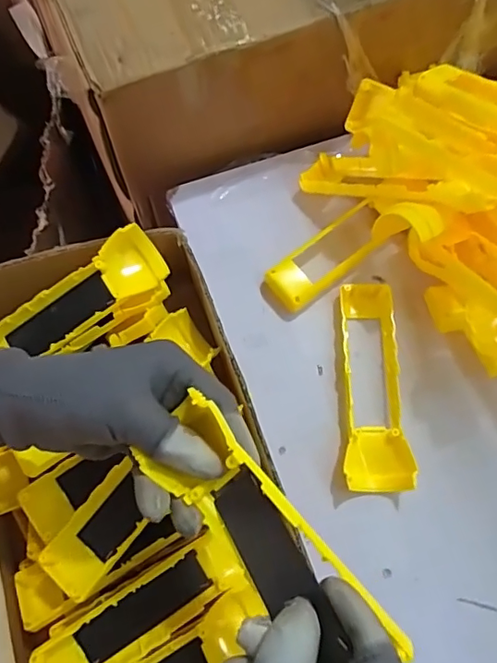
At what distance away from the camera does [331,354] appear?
0.426 meters

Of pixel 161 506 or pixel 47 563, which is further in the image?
pixel 47 563

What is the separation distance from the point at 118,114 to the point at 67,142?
204mm

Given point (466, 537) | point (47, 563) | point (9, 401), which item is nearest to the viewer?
point (9, 401)

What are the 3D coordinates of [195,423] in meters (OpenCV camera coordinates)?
(-0.029, 0.050, 0.283)

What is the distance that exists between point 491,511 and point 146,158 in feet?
1.334

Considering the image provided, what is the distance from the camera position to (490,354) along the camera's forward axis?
36.2cm

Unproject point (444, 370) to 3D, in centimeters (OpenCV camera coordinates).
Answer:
(16.1, 3.2, 42.6)

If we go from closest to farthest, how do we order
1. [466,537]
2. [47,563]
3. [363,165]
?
[47,563] → [466,537] → [363,165]

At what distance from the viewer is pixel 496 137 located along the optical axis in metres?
0.383

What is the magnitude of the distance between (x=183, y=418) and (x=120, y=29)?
0.286 metres

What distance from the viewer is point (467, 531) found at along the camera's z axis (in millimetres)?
391

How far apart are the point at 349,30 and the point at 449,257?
0.639ft

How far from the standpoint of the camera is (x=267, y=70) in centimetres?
41.3

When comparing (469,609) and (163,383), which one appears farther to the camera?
(469,609)

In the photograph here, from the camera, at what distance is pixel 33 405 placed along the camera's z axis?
258 millimetres

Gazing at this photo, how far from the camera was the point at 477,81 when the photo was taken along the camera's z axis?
413 millimetres

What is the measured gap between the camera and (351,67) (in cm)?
43.3

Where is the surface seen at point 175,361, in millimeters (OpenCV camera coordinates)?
(-40, 16, 282)

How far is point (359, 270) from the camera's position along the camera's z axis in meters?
0.452

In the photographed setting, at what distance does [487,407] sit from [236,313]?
8.53 inches

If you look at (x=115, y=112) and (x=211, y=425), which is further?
(x=115, y=112)

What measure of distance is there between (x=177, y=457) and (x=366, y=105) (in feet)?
1.092
